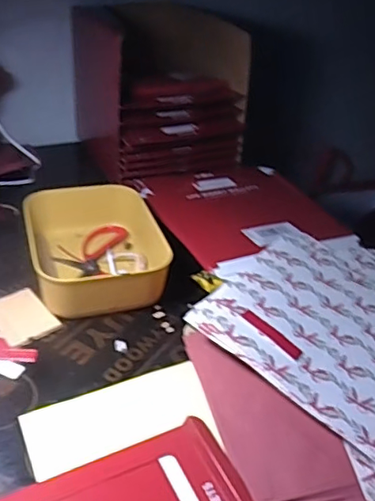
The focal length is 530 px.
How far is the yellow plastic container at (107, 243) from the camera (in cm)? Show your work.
Edge pixels: (29, 251), (173, 251)
Physical size ~ 16.5 cm
Apparent size = 173 - 29 = 144 px
Distance = focal length * physical size / apparent size = 530 * 16.5 / 144 = 60.7 cm
